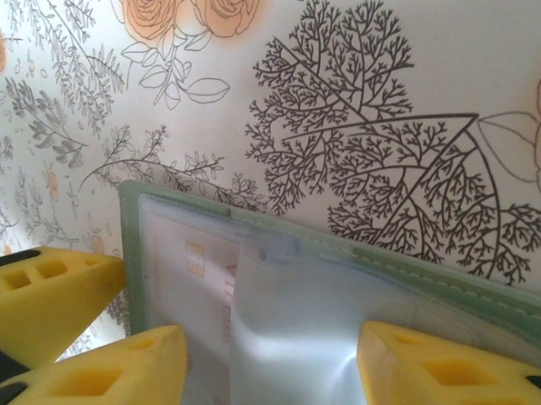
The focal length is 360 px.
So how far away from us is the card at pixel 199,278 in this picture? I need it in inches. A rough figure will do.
Around 5 inches.

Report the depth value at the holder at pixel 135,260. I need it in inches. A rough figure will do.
The holder at pixel 135,260 sits about 6 inches away.

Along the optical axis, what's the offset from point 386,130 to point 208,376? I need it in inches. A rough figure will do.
My estimate is 2 inches.

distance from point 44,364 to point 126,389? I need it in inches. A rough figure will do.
Just about 5 inches.

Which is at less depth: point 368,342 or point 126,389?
The closer one is point 126,389.

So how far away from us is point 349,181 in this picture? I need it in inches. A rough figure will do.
Looks like 4 inches.

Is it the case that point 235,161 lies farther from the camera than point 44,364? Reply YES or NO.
NO.

